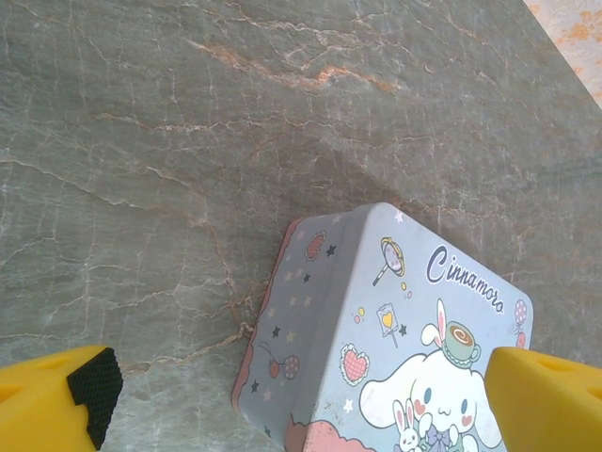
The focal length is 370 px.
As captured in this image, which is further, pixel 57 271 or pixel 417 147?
pixel 417 147

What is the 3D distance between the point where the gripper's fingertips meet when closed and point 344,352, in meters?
0.07

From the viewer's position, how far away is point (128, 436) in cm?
17.9

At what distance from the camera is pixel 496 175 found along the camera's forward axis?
0.39 metres

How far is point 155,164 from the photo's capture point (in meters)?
0.20

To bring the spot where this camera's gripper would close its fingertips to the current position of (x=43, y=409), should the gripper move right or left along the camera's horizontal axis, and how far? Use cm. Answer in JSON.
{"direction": "left", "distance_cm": 4.8}

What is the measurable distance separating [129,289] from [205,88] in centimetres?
12.0

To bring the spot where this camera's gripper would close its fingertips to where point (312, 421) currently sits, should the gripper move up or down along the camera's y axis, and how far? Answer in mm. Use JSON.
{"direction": "down", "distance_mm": 45}

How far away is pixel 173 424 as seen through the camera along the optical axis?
19.1 cm

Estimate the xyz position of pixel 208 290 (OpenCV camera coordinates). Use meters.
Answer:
(-0.049, 0.035, 0.206)

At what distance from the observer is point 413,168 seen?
31.4 cm

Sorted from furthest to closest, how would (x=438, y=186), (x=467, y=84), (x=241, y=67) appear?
(x=467, y=84) > (x=438, y=186) > (x=241, y=67)

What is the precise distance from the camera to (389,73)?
1.001 feet

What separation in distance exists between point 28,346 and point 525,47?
0.57 metres

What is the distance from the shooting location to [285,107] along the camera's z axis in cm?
24.4

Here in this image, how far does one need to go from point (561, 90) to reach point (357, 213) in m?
0.50

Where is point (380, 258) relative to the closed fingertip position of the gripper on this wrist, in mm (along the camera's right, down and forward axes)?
(39, -20, 84)

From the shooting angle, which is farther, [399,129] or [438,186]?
[438,186]

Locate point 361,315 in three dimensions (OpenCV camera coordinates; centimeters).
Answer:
(3.0, 4.1, 16.9)

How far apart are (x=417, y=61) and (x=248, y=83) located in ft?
0.58

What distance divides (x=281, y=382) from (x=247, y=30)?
207mm

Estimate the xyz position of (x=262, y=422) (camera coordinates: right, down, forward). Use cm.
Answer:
(-1.6, 9.4, 17.7)

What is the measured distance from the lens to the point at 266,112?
0.772ft

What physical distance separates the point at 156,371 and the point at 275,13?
0.23m

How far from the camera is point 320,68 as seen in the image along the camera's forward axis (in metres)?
0.26

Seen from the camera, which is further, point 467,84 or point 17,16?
point 467,84

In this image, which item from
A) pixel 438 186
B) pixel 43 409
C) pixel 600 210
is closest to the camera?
pixel 43 409
